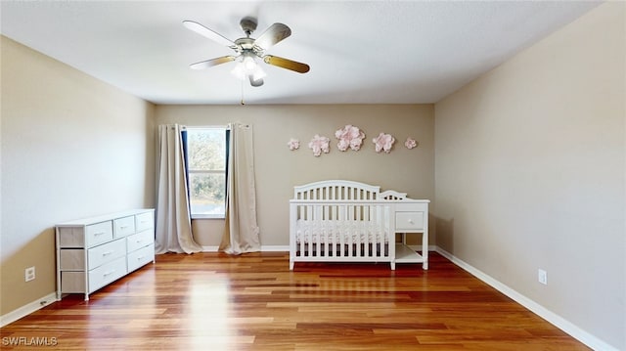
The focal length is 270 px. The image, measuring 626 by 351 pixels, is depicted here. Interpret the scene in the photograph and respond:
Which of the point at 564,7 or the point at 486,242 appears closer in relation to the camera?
the point at 564,7

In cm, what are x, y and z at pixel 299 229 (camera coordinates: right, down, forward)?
(-17, 68, 342)

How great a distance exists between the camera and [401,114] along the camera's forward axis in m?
4.14

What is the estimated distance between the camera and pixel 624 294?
163 centimetres

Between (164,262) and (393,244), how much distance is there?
2978 millimetres

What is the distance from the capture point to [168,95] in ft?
11.9

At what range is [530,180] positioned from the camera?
2312 mm

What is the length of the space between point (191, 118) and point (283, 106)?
1417 millimetres

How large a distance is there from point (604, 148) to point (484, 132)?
1.22 m

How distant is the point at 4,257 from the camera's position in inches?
82.6

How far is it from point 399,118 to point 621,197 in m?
2.76

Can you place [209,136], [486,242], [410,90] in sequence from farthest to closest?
1. [209,136]
2. [410,90]
3. [486,242]

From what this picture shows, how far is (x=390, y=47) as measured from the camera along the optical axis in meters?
2.28

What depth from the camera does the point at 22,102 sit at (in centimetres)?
224

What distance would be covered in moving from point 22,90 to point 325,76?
267 centimetres

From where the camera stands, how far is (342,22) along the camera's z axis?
1.91 metres

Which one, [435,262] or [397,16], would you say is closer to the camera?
[397,16]

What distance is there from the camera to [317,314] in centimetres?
223

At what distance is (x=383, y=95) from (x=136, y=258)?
370 centimetres

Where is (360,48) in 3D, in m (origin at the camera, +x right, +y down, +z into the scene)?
(0.40, -1.08, 2.30)

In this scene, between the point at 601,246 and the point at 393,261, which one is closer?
the point at 601,246

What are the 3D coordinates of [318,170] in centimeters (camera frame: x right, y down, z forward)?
(8, -8, 416)

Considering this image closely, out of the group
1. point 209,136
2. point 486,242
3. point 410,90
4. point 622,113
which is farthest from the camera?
point 209,136
